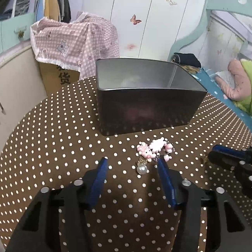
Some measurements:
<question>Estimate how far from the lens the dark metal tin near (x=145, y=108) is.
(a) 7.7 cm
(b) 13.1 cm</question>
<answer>b</answer>
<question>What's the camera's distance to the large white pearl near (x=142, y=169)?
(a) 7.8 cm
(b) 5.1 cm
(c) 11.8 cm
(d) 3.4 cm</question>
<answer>c</answer>
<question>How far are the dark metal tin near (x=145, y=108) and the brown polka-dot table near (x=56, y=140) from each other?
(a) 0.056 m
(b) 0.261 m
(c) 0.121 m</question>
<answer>c</answer>
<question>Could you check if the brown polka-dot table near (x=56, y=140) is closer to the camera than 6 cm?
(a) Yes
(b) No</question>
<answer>b</answer>
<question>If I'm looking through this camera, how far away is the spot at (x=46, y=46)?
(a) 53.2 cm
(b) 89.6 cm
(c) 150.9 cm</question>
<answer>a</answer>
